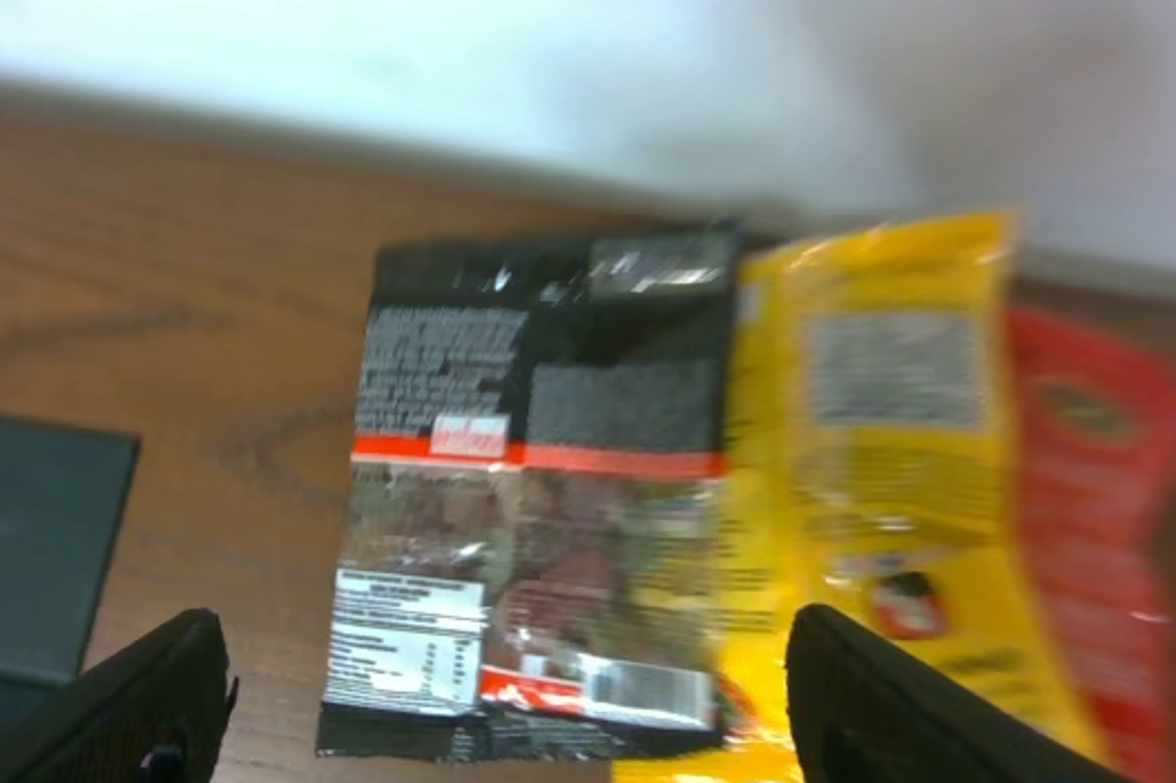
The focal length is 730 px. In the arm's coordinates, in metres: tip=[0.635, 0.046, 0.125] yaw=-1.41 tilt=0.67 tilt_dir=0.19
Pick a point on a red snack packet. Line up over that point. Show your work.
Red snack packet: pixel (1107, 402)
Spot straight below the gripper: (509, 619)
Offset right in the picture: about 0.183 m
Offset up in the picture: about 0.064 m
Picture right, in the arm's axes = (cos(yaw), sin(yaw)) = (cos(-1.41), sin(-1.41)) = (0.160, -0.987)
Picture up, in the arm's axes = (-sin(yaw), cos(yaw)) = (0.987, 0.160)
Move = offset right * picture right + offset up * picture up = 0.183 * (0.160, -0.987) + 0.064 * (0.987, 0.160) = (0.092, -0.170) m
Target = tip + move = (0.635, 0.046) + (0.092, -0.170) = (0.727, -0.124) m
Distance to move = sqrt(0.092^2 + (-0.170)^2) = 0.193 m
Lined up before moving (within 0.02 m)? 0.193 >= 0.02, so no
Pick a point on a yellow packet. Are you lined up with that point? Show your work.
Yellow packet: pixel (869, 449)
Spot straight below the gripper: (509, 619)
Offset right in the picture: about 0.092 m
Offset up in the picture: about 0.044 m
Picture right, in the arm's axes = (cos(yaw), sin(yaw)) = (cos(-1.41), sin(-1.41)) = (0.160, -0.987)
Picture up, in the arm's axes = (-sin(yaw), cos(yaw)) = (0.987, 0.160)
Move = offset right * picture right + offset up * picture up = 0.092 * (0.160, -0.987) + 0.044 * (0.987, 0.160) = (0.058, -0.084) m
Target = tip + move = (0.635, 0.046) + (0.058, -0.084) = (0.693, -0.038) m
Distance to move = sqrt(0.058^2 + (-0.084)^2) = 0.102 m
Lined up (within 0.02 m)? 0.102 >= 0.02, so no
